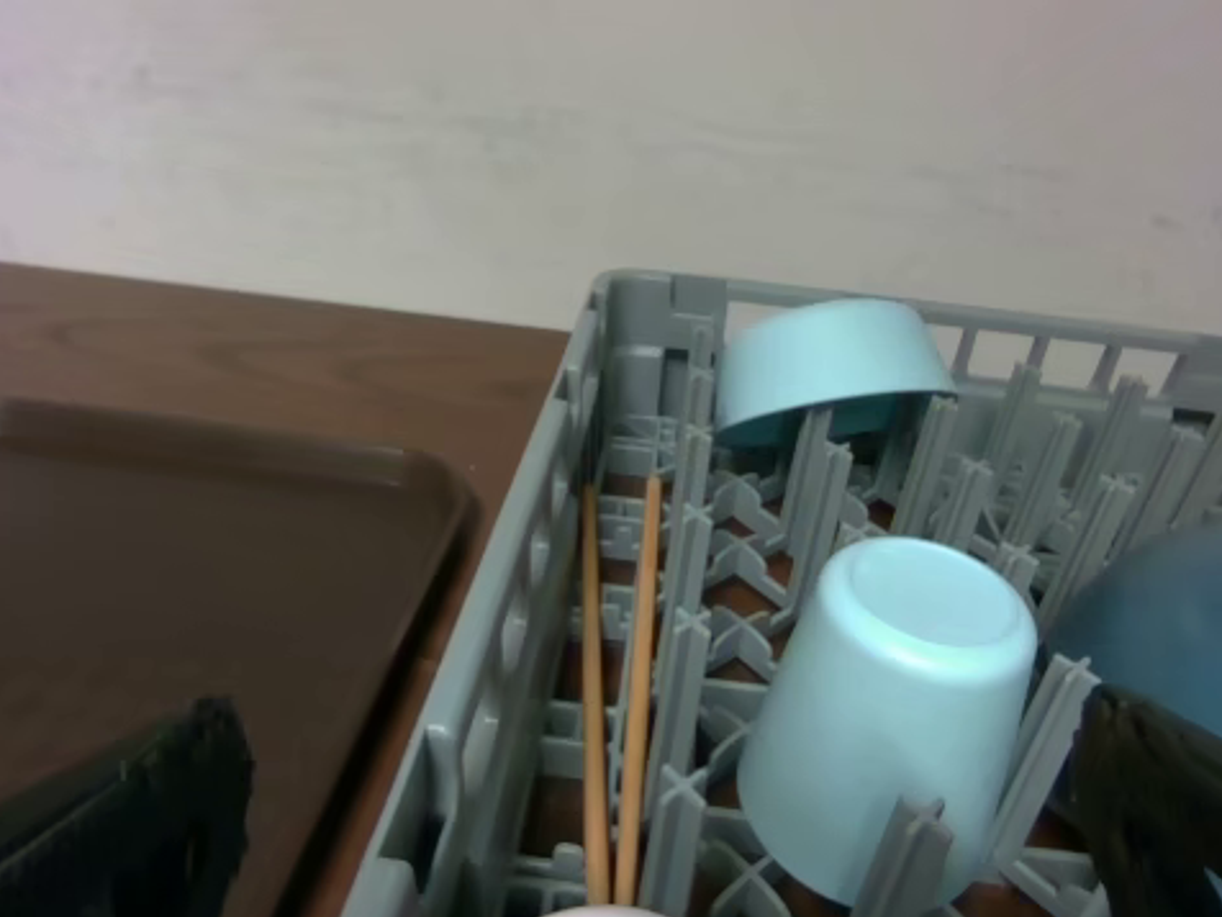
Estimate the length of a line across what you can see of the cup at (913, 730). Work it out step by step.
Real span: about 6.3 cm
Opposite edges: (772, 687), (1010, 761)
Span in the image = sqrt((1010 - 772)^2 + (761 - 687)^2) = 249 px
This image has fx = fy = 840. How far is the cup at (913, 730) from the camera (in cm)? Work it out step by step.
Distance = focal length * real span / span in the image = 840 * 6.3 / 249 = 21.3 cm
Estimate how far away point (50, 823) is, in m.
0.066
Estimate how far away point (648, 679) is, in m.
0.306
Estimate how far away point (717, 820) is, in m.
0.258
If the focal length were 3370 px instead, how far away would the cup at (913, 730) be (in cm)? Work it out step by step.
Distance = focal length * real span / span in the image = 3370 * 6.3 / 249 = 85.3 cm
